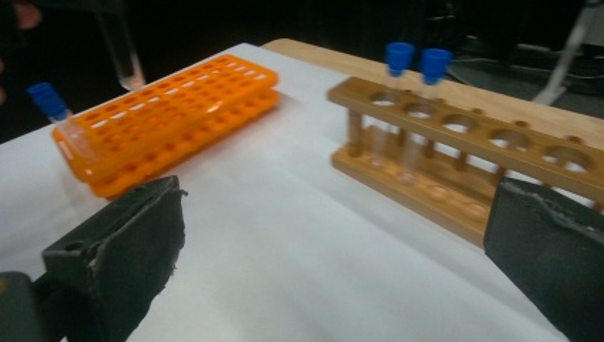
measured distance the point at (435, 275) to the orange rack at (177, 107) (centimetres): 30.6
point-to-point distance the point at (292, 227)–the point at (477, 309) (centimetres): 14.5
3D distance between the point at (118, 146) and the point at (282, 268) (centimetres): 20.8
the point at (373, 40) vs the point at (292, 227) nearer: point at (292, 227)
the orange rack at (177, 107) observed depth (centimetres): 35.0
